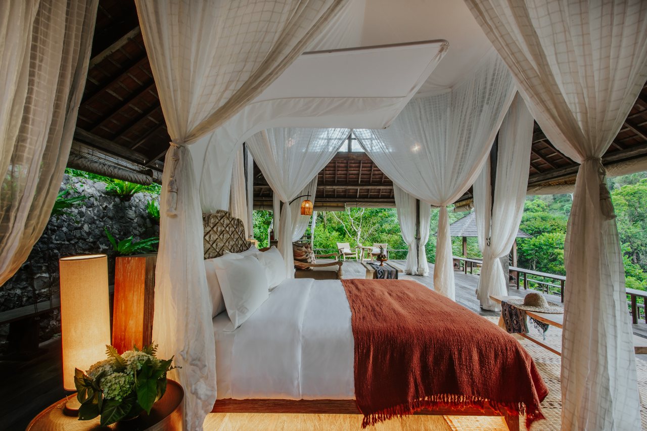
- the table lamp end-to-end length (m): 0.68
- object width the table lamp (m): 0.21
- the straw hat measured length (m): 0.45
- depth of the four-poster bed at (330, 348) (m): 1.55
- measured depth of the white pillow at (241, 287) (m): 1.78
